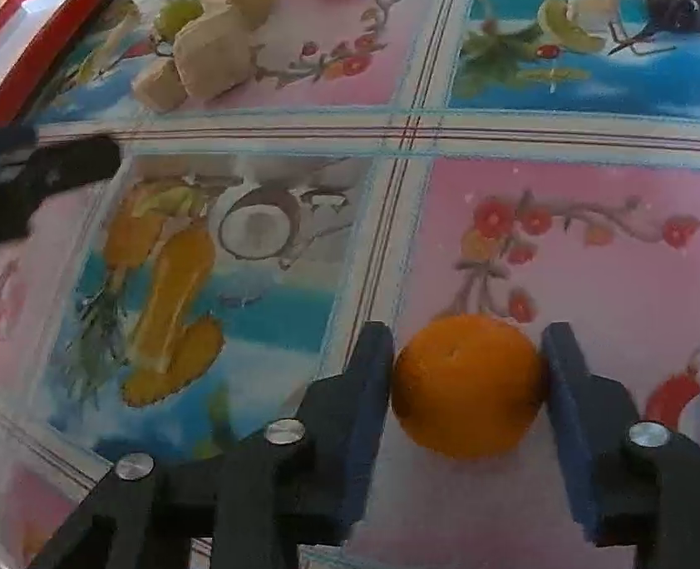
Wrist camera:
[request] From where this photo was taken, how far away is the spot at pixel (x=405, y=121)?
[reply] 0.173 metres
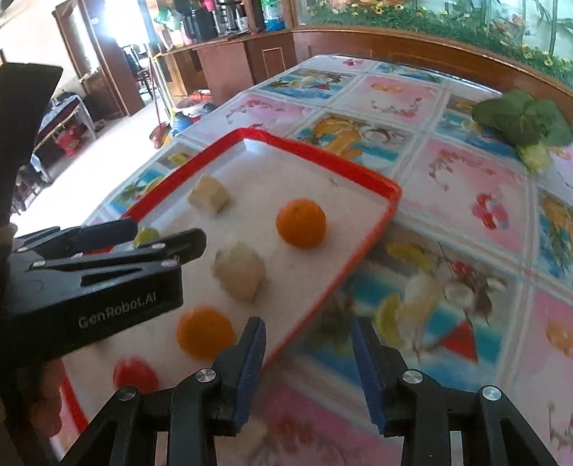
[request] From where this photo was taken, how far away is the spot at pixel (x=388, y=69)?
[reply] 0.398 metres
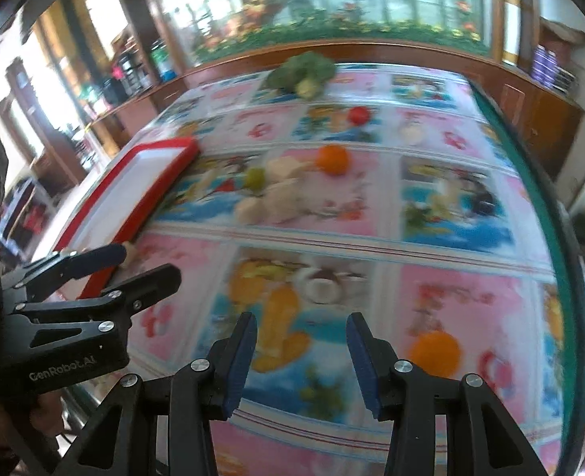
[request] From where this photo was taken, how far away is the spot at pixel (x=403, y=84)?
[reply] 0.381 metres
